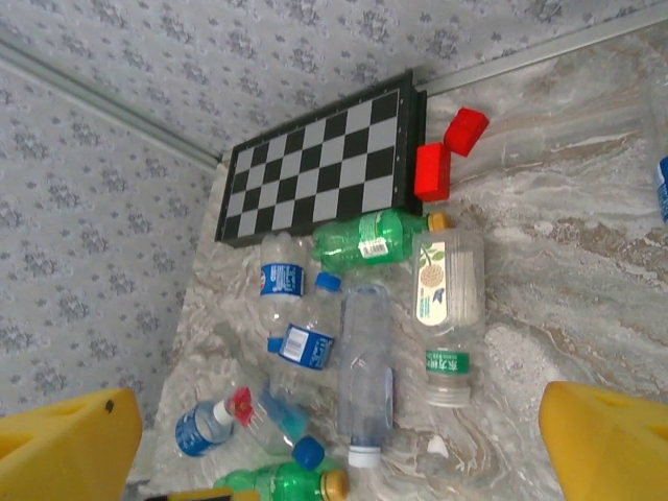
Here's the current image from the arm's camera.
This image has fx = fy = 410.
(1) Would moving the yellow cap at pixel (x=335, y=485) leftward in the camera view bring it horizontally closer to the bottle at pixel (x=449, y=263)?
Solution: No
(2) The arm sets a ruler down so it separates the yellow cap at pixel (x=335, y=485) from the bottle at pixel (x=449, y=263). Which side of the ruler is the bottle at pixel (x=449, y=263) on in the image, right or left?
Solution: Right
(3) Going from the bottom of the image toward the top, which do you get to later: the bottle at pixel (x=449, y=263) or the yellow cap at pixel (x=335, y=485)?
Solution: The bottle
